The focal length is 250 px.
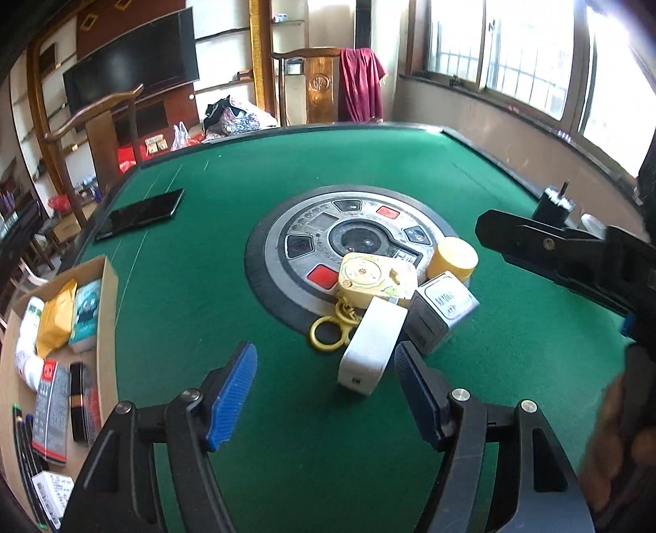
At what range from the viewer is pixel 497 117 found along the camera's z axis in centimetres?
91.4

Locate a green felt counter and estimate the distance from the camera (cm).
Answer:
(410, 172), 36.5 cm

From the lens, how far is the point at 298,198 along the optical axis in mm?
307

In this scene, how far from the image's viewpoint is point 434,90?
1.252 metres

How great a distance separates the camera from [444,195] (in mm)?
323

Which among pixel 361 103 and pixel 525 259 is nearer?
pixel 525 259

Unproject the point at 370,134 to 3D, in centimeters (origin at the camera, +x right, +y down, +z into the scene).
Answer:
(10.1, -32.0, 49.7)

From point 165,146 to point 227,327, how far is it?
2.274 meters

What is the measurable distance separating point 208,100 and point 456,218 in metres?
2.147

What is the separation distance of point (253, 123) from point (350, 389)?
5.927 ft

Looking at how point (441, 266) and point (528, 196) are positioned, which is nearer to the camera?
point (441, 266)

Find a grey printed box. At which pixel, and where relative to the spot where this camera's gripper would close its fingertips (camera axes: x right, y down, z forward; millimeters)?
(443, 312), offset (72, -13, 11)

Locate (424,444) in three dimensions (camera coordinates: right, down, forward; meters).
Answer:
(0.064, 0.108, 0.128)

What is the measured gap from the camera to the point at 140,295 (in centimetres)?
20.6

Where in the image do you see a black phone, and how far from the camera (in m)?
[140,213], 0.291 m

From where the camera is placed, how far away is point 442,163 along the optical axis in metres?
0.404

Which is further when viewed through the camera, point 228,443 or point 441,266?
point 441,266

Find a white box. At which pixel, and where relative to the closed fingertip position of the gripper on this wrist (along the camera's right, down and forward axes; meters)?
(371,349), offset (0.024, 0.003, -0.002)

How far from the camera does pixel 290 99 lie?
1.663 m

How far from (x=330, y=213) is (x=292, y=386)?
0.193 meters

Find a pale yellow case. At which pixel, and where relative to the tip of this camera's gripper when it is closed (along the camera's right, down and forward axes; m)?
(375, 279), offset (0.038, -0.033, 0.059)

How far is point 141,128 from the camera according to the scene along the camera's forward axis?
143.6 cm

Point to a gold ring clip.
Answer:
[328, 334]
